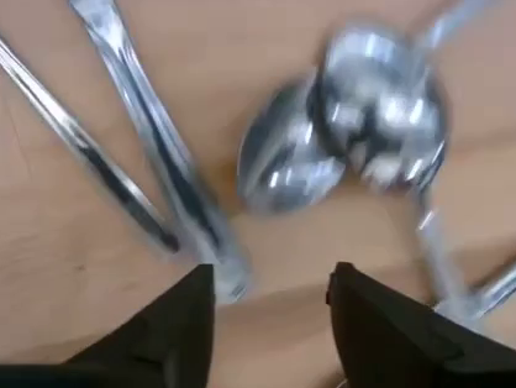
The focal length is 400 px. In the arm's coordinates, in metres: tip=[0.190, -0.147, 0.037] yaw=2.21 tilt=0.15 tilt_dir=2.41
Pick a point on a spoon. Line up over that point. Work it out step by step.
Spoon: at (375, 105)
Spot straight below the gripper: (242, 230)
Offset right in the picture: about 0.045 m
Offset up in the picture: about 0.045 m
Picture right, in the arm's axes = (cos(yaw), sin(yaw)) = (cos(2.21), sin(2.21)) = (-0.597, 0.803)
Picture up, in the arm's axes = (-sin(yaw), cos(yaw)) = (-0.803, -0.597)
Move = offset right * picture right + offset up * picture up = 0.045 * (-0.597, 0.803) + 0.045 * (-0.803, -0.597) = (-0.063, 0.009) m
New position = tip + move = (0.190, -0.147) + (-0.063, 0.009) = (0.127, -0.138) m
Distance to move = sqrt((-0.063)^2 + 0.009^2) = 0.064 m
Lined up before moving (within 0.02 m)? 0.064 >= 0.02, so no
